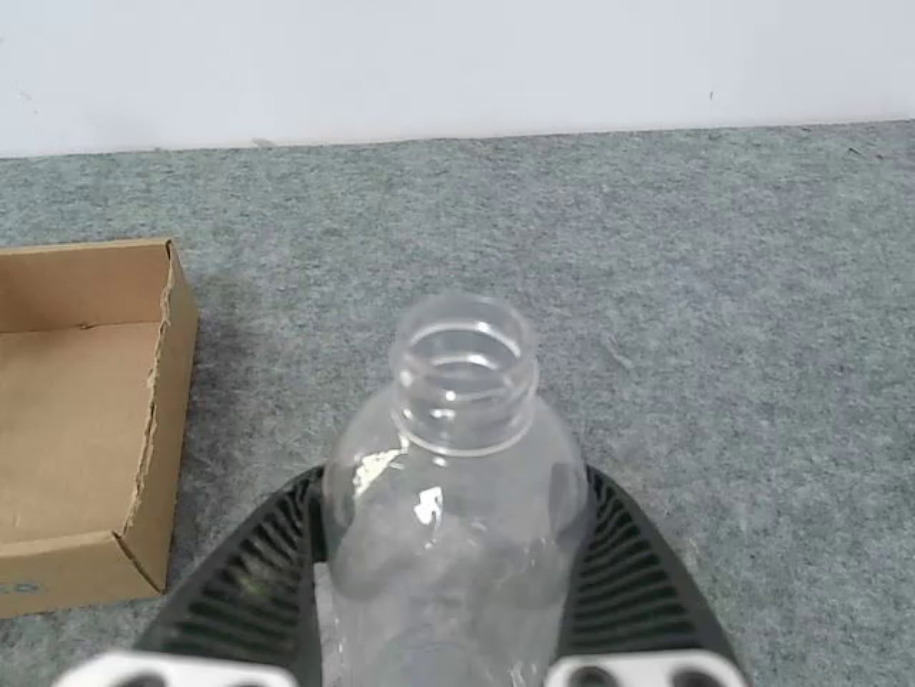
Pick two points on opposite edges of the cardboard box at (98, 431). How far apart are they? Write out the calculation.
Actual size ≈ 15.1 cm
Endpoints: (98, 244), (98, 601)
Apparent size = 601 - 244 = 357 px
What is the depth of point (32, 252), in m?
0.288
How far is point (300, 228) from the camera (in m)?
0.365
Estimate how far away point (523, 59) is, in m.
0.393
